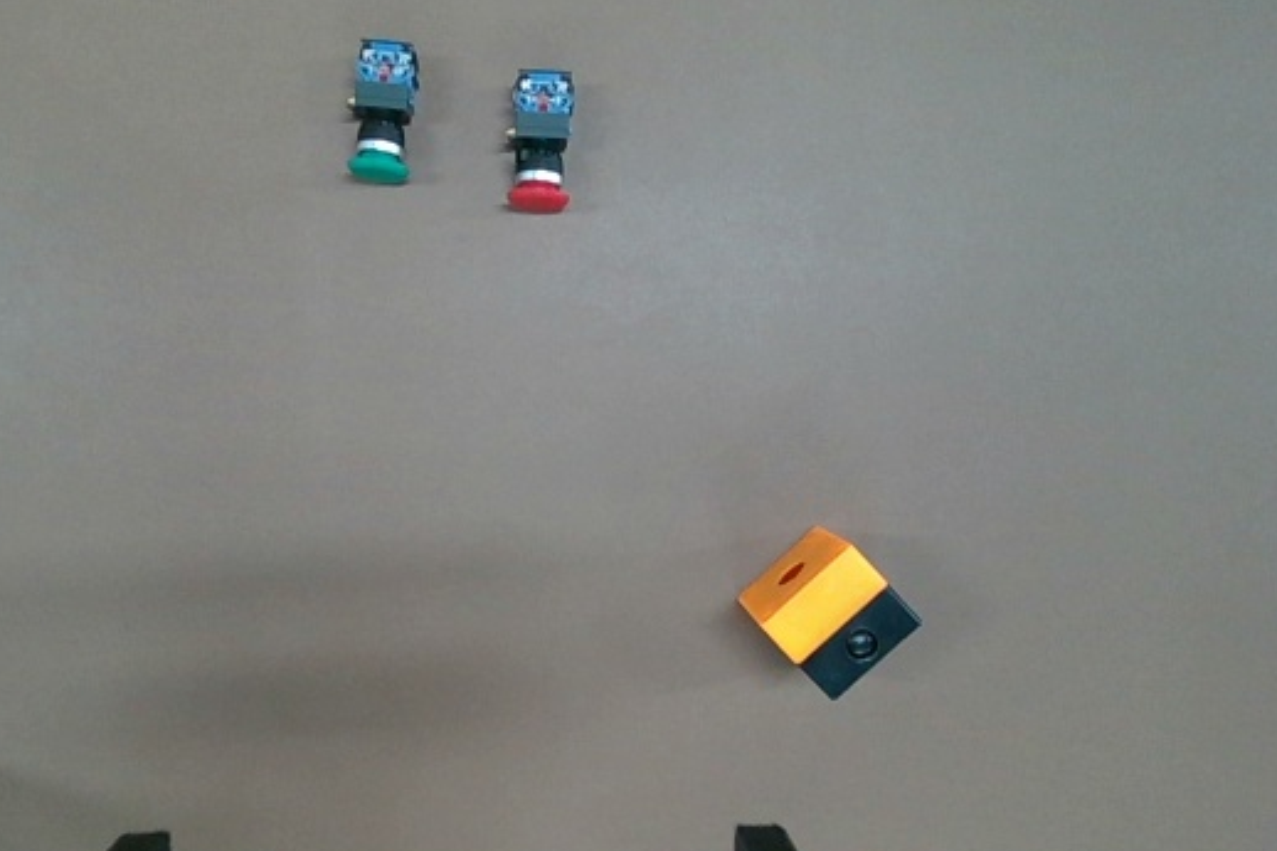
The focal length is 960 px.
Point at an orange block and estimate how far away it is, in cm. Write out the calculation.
Position in the image: (822, 580)
Endpoints: (766, 633), (857, 550)
Size in pixels = sqrt((857 - 766)^2 + (633 - 550)^2) = 123 px
Real size ≈ 7.3 cm
Depth = focal length * real size / size in pixels = 960 * 7.3 / 123 = 57.0 cm
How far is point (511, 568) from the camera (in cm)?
64.3
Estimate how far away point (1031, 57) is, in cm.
59.2
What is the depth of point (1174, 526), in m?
0.626
